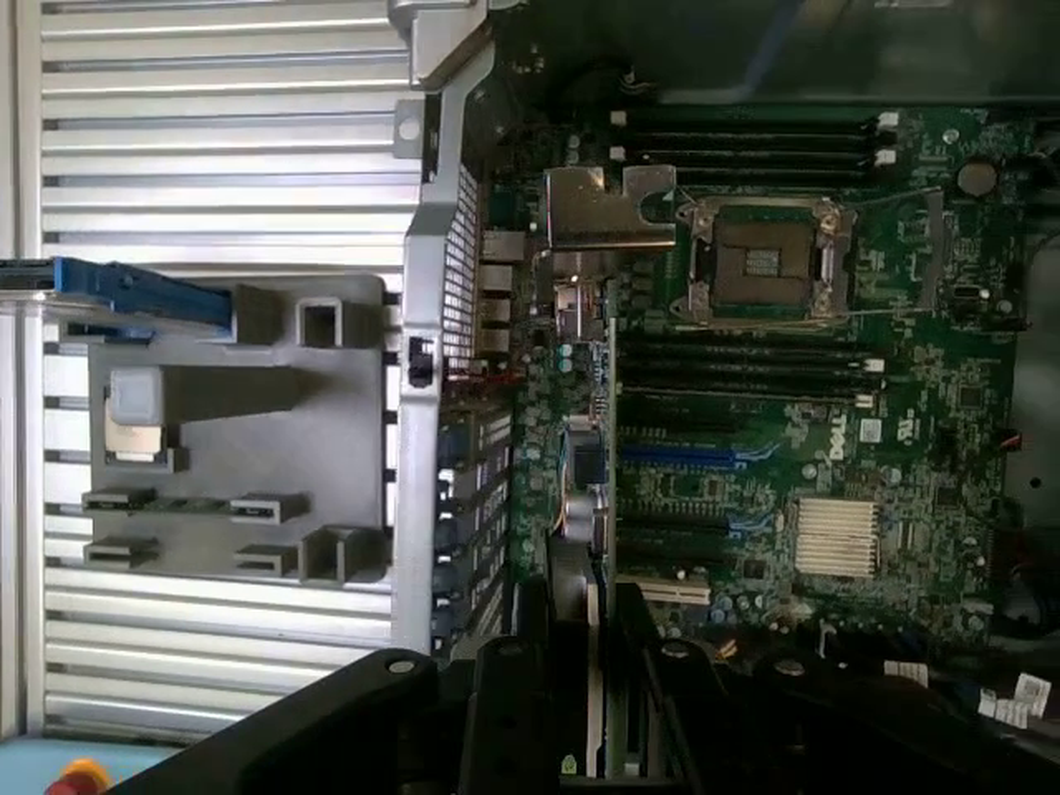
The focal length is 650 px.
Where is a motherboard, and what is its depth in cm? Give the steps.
Pixel: (789, 373)
Endpoints: (745, 626), (763, 106)
Span in the image = √((763 - 745)² + (626 - 106)²) = 520 px
Actual span ≈ 30.5 cm
Distance from the camera = focal length × actual span / span in the image = 650 × 30.5 / 520 = 38.1 cm
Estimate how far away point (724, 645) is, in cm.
36.3
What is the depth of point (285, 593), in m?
0.450
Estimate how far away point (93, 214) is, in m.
0.464
